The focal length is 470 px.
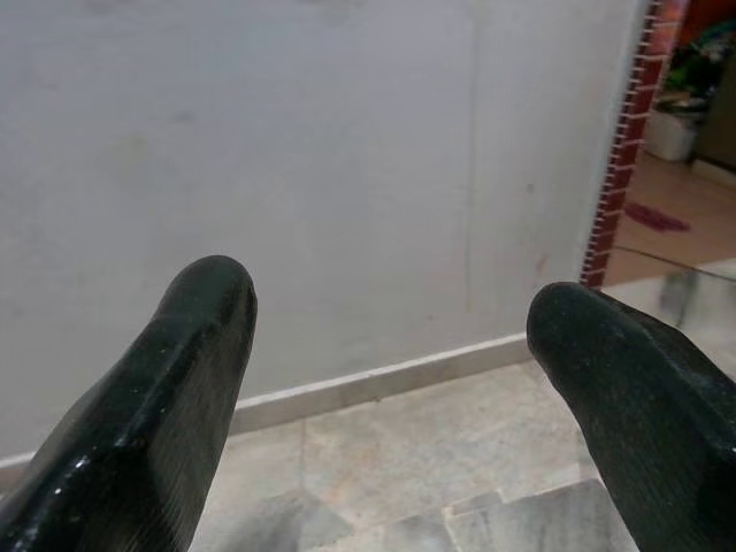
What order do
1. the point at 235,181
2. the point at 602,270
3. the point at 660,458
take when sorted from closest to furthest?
the point at 660,458 < the point at 235,181 < the point at 602,270

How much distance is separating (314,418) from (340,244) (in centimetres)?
42.0

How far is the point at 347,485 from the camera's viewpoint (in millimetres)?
894

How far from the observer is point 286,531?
2.726ft

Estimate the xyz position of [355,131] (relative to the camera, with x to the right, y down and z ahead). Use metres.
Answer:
(-0.027, -0.235, 0.771)

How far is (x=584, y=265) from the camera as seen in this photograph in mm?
1020

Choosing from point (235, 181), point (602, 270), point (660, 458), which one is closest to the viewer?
point (660, 458)

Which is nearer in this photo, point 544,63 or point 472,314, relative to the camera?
point 544,63

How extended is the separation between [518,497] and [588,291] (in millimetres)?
904

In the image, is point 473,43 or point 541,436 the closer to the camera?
point 473,43

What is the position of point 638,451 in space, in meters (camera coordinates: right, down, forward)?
(0.041, 0.027, 0.071)

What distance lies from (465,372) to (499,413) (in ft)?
0.413

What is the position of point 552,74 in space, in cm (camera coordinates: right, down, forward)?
(31.4, -34.7, 80.9)

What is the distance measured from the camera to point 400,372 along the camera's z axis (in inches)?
40.86

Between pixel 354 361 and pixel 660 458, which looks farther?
pixel 354 361

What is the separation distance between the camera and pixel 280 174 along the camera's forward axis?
0.770m

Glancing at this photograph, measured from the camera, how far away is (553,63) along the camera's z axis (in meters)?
0.802

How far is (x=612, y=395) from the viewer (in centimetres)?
7.7

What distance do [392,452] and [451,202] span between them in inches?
20.18

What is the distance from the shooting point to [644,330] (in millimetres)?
76

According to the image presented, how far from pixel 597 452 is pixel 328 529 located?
0.871m

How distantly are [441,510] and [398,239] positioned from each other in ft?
1.650

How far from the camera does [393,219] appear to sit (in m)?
0.848
